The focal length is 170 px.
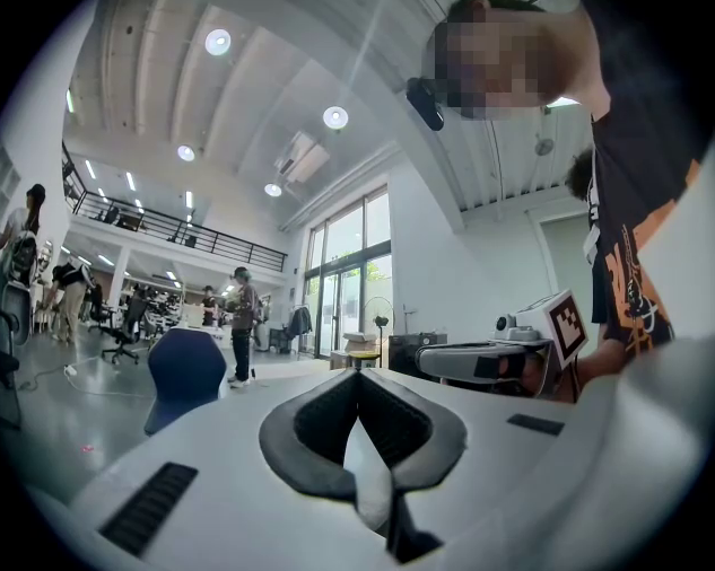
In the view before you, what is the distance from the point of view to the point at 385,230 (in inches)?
150.56

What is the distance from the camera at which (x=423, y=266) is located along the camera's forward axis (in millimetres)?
2826

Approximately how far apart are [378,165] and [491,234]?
10.693 feet

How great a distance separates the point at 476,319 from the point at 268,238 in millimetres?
6172

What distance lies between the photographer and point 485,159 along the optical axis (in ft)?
5.124

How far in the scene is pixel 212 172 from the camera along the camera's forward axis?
12.603ft

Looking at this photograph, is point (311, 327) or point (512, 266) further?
point (311, 327)

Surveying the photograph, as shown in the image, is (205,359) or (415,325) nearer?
(205,359)

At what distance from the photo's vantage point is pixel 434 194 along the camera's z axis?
1888mm

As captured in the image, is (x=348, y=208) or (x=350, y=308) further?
(x=348, y=208)

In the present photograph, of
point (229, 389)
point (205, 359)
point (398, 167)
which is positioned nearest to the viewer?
point (205, 359)

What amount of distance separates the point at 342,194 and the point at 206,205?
4309 millimetres

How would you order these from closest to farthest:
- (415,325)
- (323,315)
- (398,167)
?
(415,325)
(398,167)
(323,315)

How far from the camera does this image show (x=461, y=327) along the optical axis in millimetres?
2265

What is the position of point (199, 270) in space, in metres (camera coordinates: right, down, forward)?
(-4.724, -0.451, 4.008)

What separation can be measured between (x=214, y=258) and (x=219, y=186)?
2.422 metres

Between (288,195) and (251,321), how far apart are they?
4.648m

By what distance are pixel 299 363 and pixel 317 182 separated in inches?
196.27

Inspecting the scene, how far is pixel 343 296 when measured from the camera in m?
4.331

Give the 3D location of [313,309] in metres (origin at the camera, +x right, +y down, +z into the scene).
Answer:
(-1.254, 0.695, 4.750)

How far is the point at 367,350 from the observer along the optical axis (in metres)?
3.014

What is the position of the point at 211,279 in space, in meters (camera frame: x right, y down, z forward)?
(-4.910, -0.203, 4.724)

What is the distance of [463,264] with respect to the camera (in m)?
2.402
